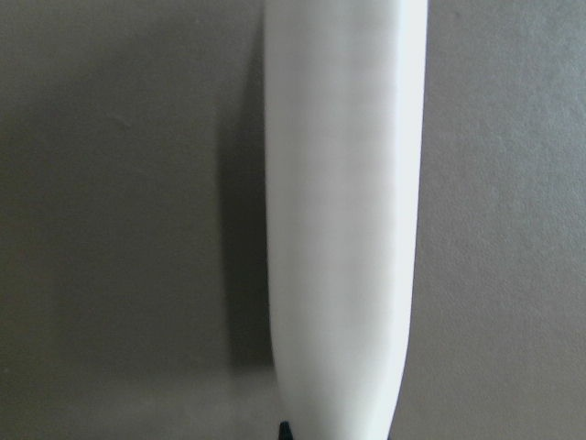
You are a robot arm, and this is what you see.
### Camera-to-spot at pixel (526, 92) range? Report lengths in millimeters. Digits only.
170

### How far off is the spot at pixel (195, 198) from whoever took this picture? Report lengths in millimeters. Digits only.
168

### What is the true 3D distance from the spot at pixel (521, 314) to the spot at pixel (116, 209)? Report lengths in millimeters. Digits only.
170

